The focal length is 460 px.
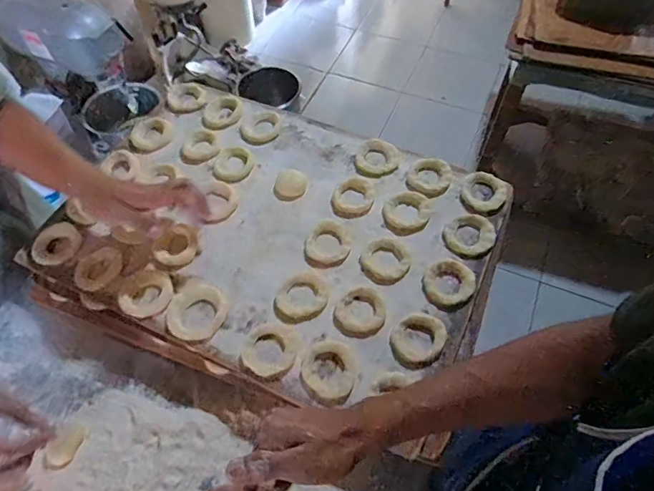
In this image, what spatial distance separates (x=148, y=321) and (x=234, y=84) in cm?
170.1

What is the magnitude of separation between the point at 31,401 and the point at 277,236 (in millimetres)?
377

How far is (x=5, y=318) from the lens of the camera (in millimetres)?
642

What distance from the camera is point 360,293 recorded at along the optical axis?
0.59 meters

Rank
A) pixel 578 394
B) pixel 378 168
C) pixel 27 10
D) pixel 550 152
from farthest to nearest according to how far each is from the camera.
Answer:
pixel 550 152
pixel 27 10
pixel 378 168
pixel 578 394

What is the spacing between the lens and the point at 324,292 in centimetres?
60.3

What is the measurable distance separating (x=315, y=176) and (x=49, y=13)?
116.0cm

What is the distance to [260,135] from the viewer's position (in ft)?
2.47

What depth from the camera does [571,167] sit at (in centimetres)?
155.3

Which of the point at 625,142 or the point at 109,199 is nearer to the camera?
the point at 109,199

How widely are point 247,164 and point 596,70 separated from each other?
3.436 feet

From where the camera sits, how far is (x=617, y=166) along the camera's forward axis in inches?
59.54

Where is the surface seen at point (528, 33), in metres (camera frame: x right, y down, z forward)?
(0.552, -0.582, 1.272)

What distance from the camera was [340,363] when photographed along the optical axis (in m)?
0.55

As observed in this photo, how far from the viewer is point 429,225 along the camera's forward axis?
65.1 centimetres

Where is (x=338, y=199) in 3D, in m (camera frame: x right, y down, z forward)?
(0.017, -0.066, 0.668)

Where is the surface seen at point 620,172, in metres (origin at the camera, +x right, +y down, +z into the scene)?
(0.968, -0.240, 1.533)

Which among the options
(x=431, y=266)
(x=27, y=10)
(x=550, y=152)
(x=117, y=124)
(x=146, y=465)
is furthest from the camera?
(x=117, y=124)

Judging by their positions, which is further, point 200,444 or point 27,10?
point 27,10

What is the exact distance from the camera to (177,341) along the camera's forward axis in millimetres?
572

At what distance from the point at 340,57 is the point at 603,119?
5.159 ft

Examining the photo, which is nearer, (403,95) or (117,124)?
(117,124)

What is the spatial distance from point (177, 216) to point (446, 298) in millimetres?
381
